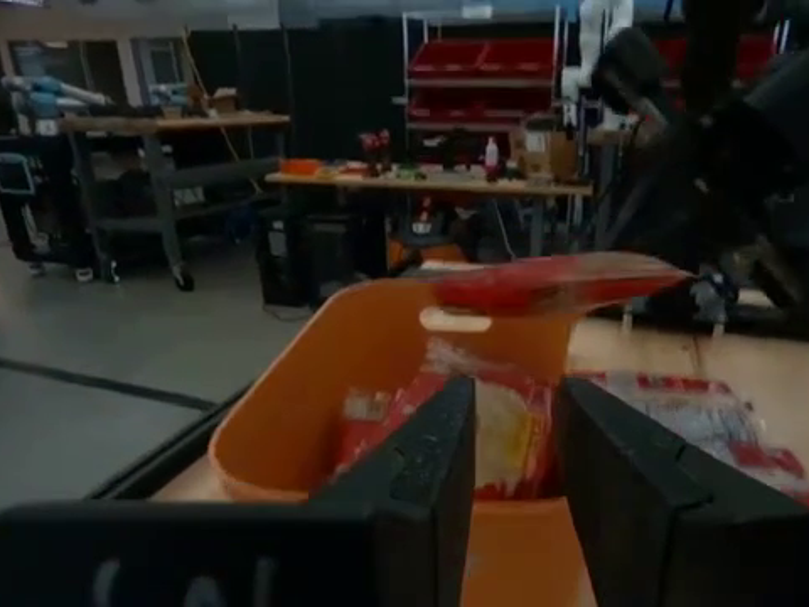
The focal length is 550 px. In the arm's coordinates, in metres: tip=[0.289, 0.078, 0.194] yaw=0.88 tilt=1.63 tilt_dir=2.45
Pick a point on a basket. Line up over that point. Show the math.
Basket: at (353, 351)
Where the gripper would land: below the image
Offset right in the image ≈ -0.104 m
Offset up in the image ≈ 0.305 m
Image right, in the arm's axes = (cos(yaw), sin(yaw)) = (cos(0.88), sin(0.88)) = (0.637, 0.771)
Image up, in the arm's axes = (-sin(yaw), cos(yaw)) = (-0.771, 0.637)
Move = offset right × image right + offset up × image up = -0.104 × (0.637, 0.771) + 0.305 × (-0.771, 0.637) = (-0.301, 0.114) m
Goal = tip + move = (0.289, 0.078) + (-0.301, 0.114) = (-0.012, 0.192) m
Length of the move = √((-0.301)² + 0.114²) = 0.322 m
Already lined up (within 0.02 m)? 0.322 ≥ 0.02, so no
